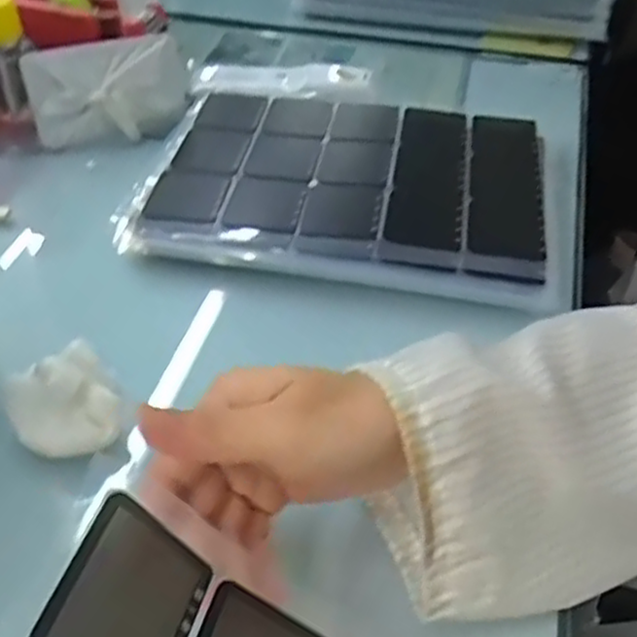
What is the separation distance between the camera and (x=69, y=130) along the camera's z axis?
1.866ft

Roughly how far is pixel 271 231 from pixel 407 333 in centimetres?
10.8

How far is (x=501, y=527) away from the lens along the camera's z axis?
0.298 meters

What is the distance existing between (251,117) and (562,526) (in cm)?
39.8

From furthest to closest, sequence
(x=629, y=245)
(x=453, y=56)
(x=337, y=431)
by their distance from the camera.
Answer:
(x=629, y=245)
(x=453, y=56)
(x=337, y=431)

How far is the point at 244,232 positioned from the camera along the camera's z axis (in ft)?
1.555

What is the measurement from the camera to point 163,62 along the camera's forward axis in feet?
1.911

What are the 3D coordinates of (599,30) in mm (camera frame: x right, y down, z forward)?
(271, -278, 725)

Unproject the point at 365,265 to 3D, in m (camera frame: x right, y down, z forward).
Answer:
(0.028, -0.032, 0.453)

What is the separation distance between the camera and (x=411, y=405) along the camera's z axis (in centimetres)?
29.0

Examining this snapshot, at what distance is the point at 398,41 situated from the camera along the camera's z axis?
0.736 m

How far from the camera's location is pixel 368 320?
1.530ft

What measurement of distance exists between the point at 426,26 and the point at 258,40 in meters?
0.166

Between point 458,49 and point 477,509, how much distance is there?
0.559m

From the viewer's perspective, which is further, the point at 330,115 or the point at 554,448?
the point at 330,115

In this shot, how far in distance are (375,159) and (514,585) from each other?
319mm

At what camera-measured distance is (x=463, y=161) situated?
544 millimetres

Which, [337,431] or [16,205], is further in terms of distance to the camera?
[16,205]

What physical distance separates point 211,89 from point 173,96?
0.033 meters

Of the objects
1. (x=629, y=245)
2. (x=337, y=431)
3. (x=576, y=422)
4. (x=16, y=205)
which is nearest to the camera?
(x=337, y=431)

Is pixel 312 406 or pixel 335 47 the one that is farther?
pixel 335 47

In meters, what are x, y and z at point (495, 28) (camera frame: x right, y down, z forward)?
(0.173, -0.283, 0.733)

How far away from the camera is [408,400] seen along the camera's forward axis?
0.291 m
